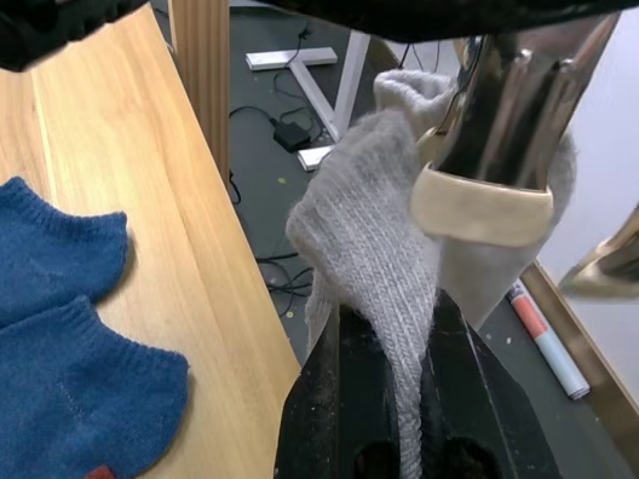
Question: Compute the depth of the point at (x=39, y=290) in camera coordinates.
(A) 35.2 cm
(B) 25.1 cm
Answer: B

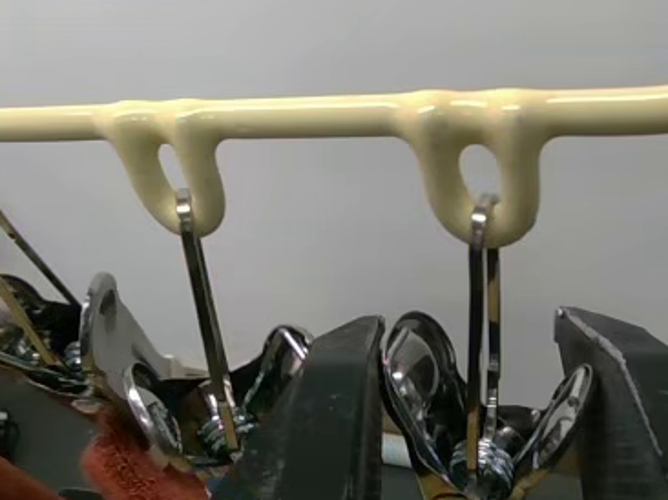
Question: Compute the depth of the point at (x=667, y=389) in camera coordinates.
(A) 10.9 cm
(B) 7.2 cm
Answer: B

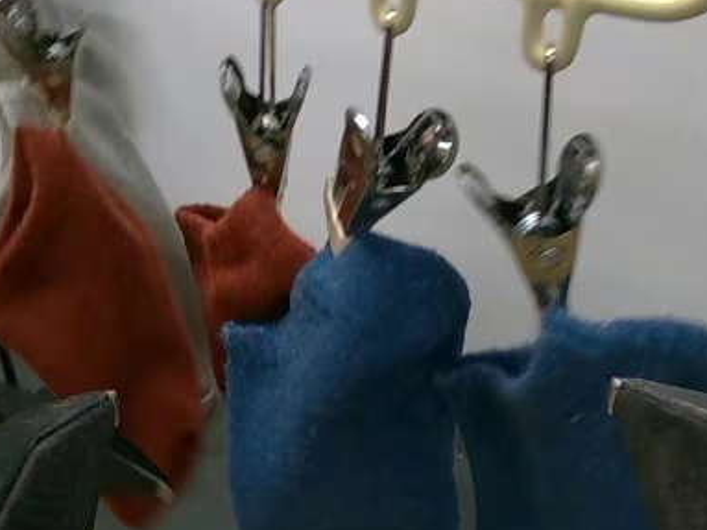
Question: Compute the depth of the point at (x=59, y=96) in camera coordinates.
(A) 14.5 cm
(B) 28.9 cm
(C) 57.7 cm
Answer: B

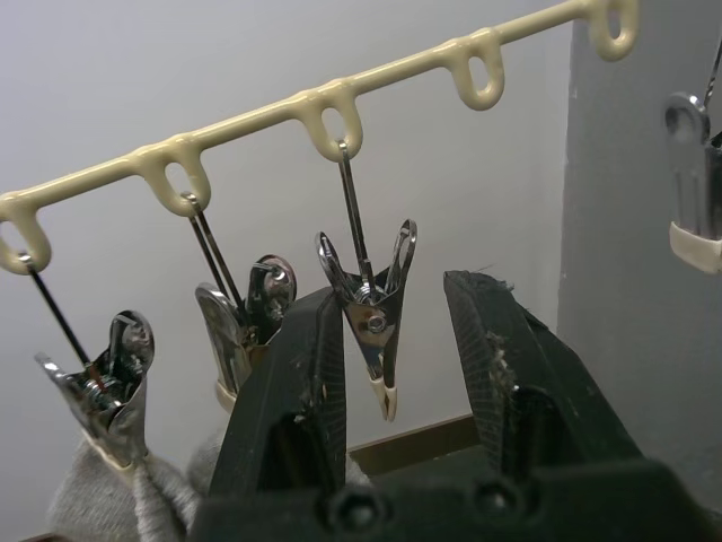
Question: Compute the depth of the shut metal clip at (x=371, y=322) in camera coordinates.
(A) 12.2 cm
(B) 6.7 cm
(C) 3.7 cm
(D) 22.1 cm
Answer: A

